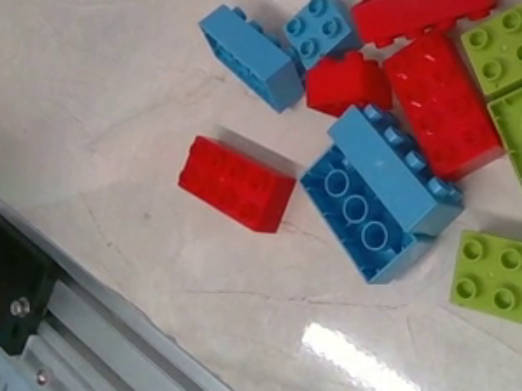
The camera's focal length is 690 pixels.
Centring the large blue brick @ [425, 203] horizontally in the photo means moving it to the left.
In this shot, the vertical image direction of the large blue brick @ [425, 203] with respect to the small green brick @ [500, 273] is up.
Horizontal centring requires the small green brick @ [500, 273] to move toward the left.
